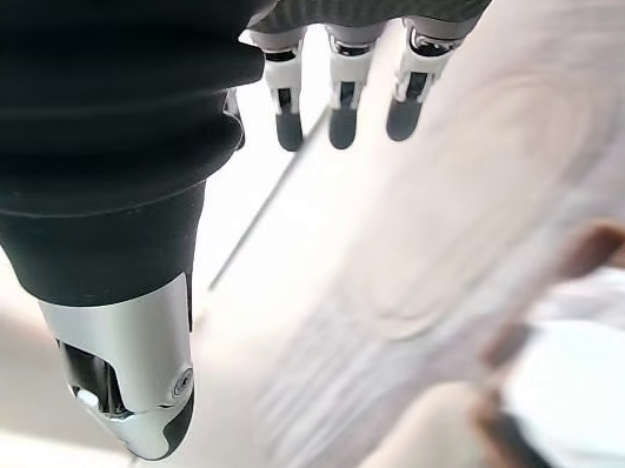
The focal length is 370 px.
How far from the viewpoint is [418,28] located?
0.12 meters

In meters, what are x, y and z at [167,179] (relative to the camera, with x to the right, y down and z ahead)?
(-0.026, -0.010, 0.065)

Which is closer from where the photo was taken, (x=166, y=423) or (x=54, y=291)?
(x=54, y=291)

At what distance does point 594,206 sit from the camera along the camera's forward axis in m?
0.68

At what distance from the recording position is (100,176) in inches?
2.33

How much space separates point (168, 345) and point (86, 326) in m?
0.02

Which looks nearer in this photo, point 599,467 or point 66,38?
point 66,38

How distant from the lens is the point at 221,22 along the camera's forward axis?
6.1 cm

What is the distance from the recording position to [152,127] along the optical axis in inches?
2.42

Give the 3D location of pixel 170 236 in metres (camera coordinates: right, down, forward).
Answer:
(-0.031, 0.001, 0.078)

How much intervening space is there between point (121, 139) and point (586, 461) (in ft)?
1.40

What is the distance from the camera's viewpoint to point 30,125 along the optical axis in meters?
0.05

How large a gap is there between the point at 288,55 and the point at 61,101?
11.6 cm

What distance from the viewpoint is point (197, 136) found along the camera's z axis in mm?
68

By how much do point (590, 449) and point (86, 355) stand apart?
40.0cm

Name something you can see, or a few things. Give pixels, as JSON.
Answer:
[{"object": "white garment", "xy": [600, 395]}]

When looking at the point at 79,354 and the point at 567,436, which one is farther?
the point at 567,436

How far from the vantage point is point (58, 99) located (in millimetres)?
51
